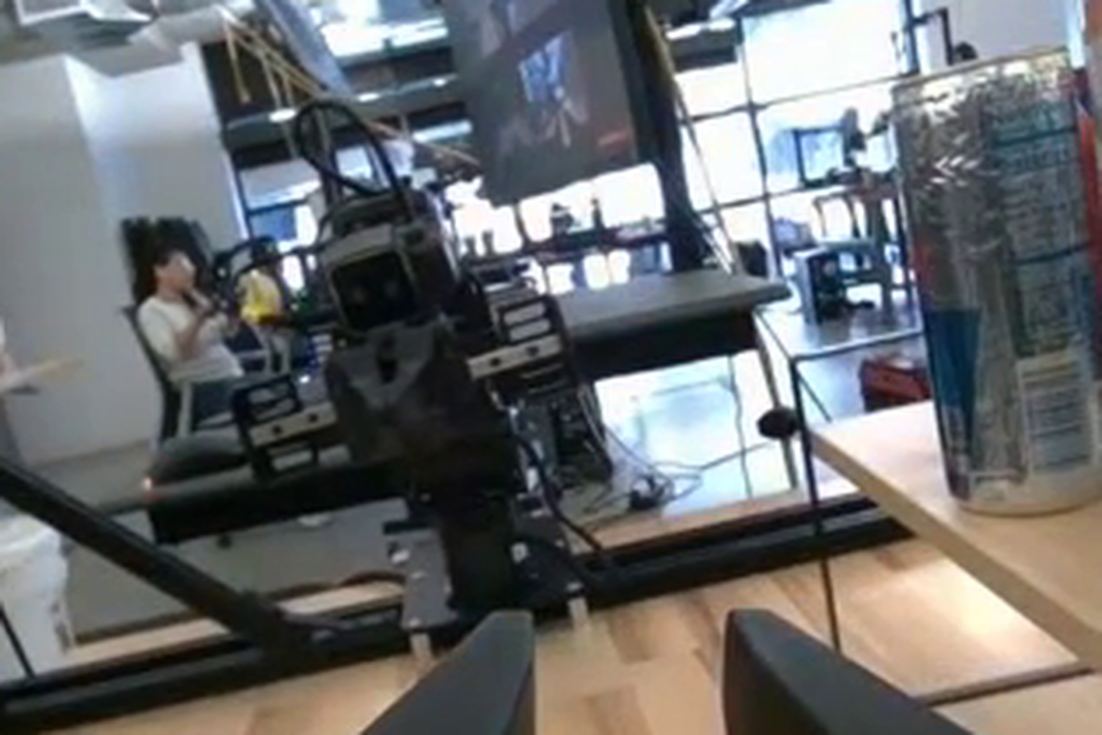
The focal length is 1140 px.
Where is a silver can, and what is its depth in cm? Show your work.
Location: (1005, 243)
Endpoints: (979, 65), (1036, 513)
Apparent span = sqrt((1036 - 979)^2 + (513 - 65)^2) = 452 px
Physical span: about 13.4 cm
Depth = focal length * physical span / apparent span = 1140 * 13.4 / 452 = 33.8 cm
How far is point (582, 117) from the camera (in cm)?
121.7
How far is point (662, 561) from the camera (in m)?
0.797
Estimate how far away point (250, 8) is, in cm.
465.4
